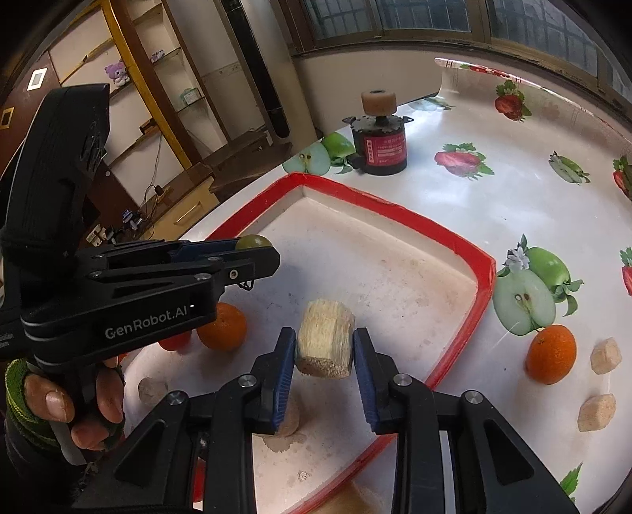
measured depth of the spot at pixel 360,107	1422 mm.
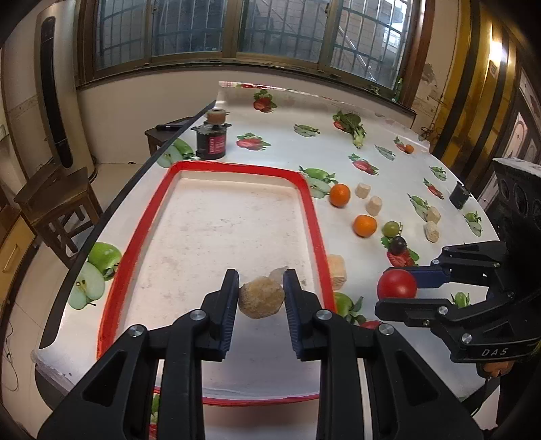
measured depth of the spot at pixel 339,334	66 mm.
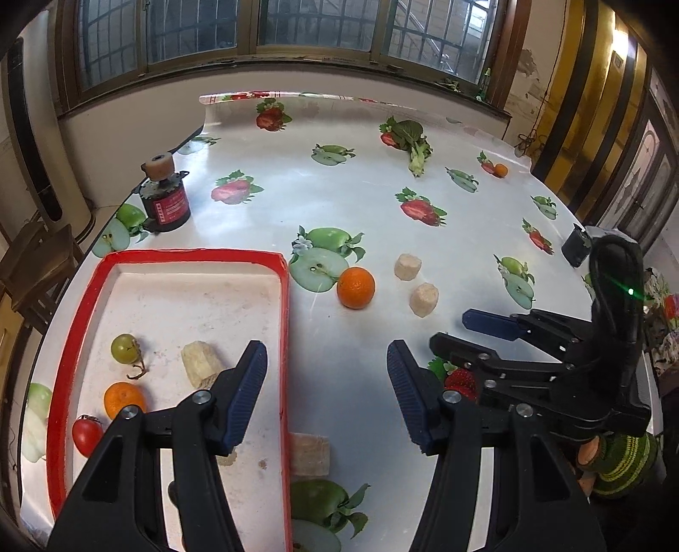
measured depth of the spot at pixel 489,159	542 mm.
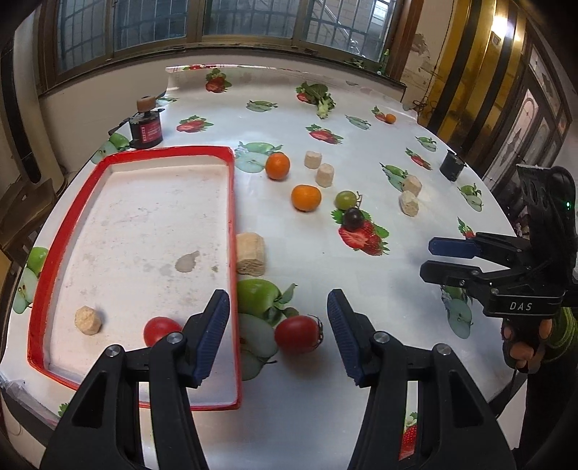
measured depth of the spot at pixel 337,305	102 mm.
